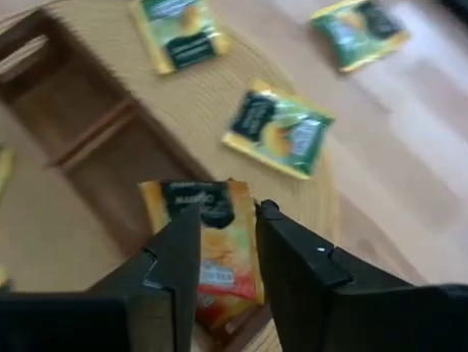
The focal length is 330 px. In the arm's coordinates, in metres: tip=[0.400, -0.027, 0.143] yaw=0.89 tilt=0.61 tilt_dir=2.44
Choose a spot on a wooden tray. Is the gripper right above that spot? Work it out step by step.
Wooden tray: at (24, 75)
Spot straight below the gripper: (218, 234)
Error right in the picture ≈ -0.143 m
Error up in the picture ≈ 0.117 m
Picture right, in the arm's axes = (cos(yaw), sin(yaw)) = (cos(0.89), sin(0.89)) = (0.629, 0.777)
Picture up, in the arm's axes = (-sin(yaw), cos(yaw)) = (-0.777, 0.629)
Move = error right × picture right + error up × picture up = -0.143 × (0.629, 0.777) + 0.117 × (-0.777, 0.629) = (-0.181, -0.038) m
Target = tip + move = (0.400, -0.027) + (-0.181, -0.038) = (0.219, -0.065) m
Distance to move = √((-0.181)² + (-0.038)²) = 0.185 m
Lined up (within 0.02 m)? 0.185 ≥ 0.02, so no
